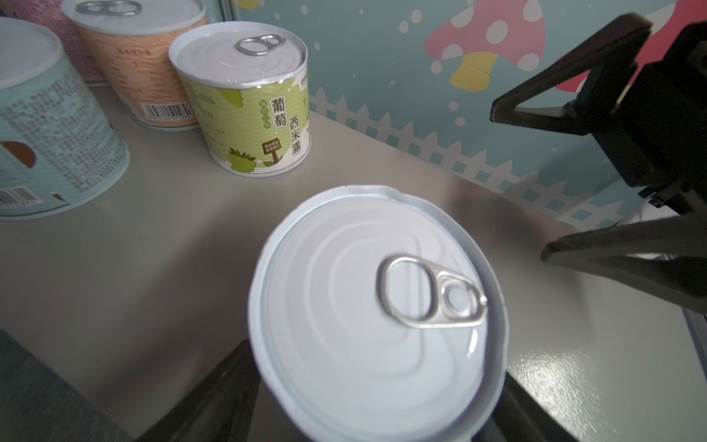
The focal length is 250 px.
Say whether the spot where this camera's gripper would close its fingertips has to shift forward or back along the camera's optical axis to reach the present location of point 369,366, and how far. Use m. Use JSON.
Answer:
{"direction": "back", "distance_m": 0.035}

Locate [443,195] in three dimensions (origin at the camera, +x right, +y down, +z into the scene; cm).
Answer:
(6.5, -1.3, 18.8)

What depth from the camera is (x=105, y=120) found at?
14.6 centimetres

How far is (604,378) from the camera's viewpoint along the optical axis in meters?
0.127

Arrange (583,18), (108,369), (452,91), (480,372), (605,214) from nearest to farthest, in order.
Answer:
(480,372) → (108,369) → (583,18) → (452,91) → (605,214)

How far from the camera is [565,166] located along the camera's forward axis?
52.7 cm

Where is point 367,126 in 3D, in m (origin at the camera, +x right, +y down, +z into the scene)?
(0.024, -0.214, 0.650)

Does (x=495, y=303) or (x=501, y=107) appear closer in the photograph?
(x=495, y=303)

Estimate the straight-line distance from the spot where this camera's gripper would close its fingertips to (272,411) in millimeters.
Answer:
44

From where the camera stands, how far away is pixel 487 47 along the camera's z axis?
1.450ft

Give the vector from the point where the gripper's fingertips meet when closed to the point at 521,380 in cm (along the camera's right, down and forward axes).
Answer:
(8.1, 2.6, 2.8)

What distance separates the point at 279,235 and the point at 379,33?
54.6 centimetres

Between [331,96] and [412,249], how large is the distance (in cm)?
63.2

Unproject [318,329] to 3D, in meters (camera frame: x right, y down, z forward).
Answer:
(-0.010, 0.027, 0.062)

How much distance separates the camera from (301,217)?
0.262ft

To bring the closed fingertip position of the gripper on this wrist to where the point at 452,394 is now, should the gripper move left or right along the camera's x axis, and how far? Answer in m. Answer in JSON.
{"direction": "right", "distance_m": 0.024}

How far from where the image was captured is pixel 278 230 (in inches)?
3.02

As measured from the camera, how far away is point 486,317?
0.071 m

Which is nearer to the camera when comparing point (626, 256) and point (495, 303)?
point (495, 303)

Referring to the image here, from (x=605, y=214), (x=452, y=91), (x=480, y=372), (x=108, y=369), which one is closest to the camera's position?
(x=480, y=372)

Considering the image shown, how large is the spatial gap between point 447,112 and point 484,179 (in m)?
0.193

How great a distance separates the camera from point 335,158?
19.5cm

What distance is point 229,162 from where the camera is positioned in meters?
0.165

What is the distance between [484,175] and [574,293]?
512 millimetres

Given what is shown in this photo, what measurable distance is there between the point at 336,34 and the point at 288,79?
1.590 feet

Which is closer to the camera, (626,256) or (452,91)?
(626,256)

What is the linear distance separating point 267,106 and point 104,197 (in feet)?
0.362
